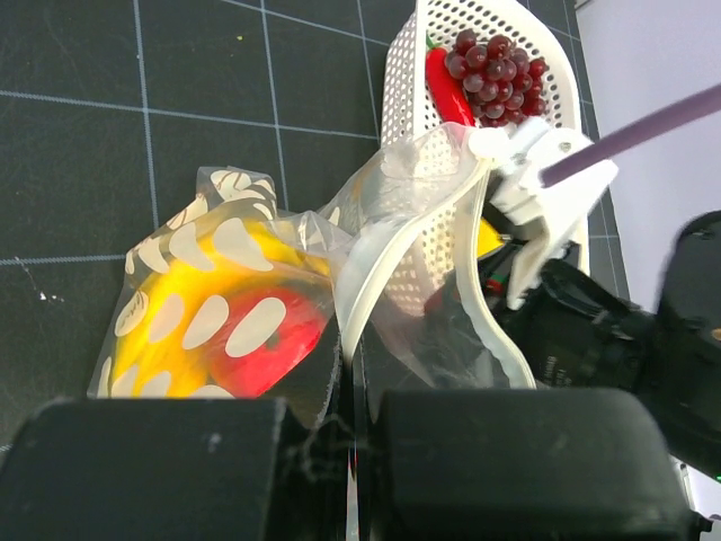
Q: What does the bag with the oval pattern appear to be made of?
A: Clear plastic
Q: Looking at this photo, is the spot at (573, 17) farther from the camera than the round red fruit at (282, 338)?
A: yes
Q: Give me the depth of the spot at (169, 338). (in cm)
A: 24.5 cm
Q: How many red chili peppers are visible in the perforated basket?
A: One
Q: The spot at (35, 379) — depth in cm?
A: 26.3 cm
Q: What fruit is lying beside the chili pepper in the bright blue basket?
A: Grapes, but the basket is white
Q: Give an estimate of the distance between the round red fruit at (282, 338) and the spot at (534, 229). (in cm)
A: 15.0 cm
